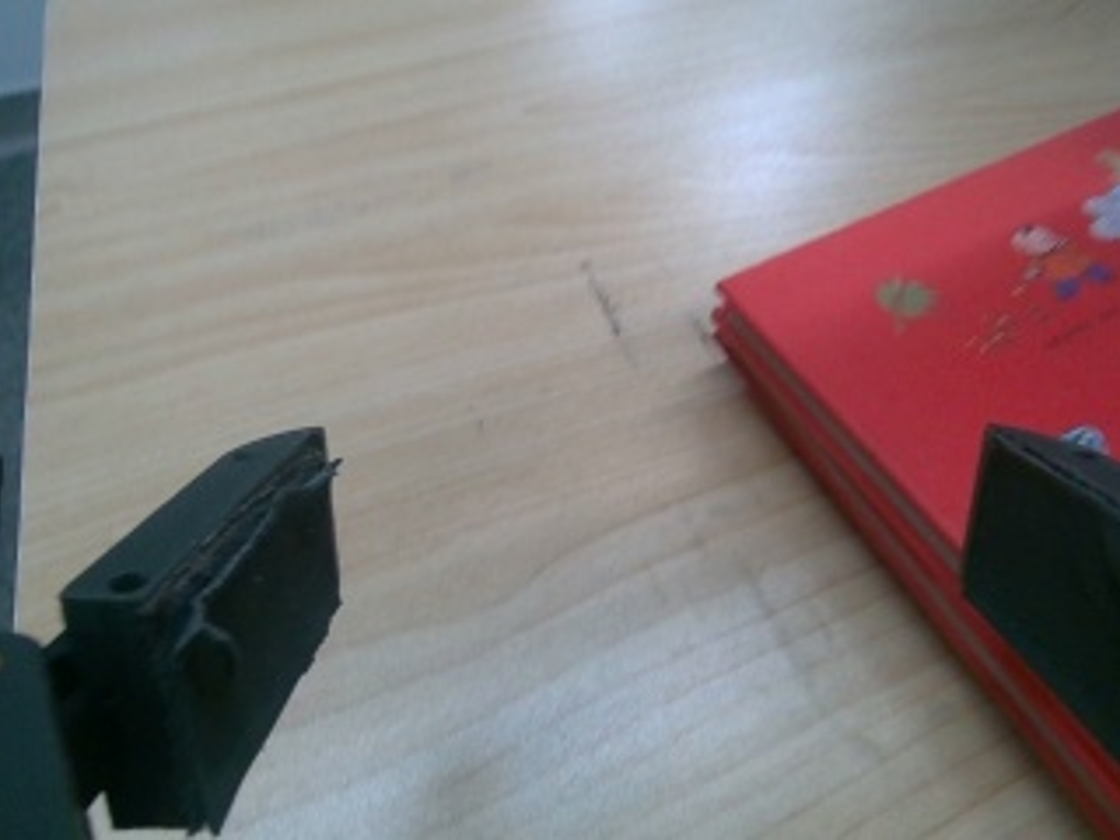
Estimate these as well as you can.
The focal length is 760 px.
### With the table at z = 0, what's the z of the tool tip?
5.3 cm

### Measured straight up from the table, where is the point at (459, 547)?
0.0 cm

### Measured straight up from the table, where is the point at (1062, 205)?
3.5 cm

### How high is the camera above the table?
14.9 cm

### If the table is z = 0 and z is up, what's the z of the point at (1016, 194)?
3.5 cm

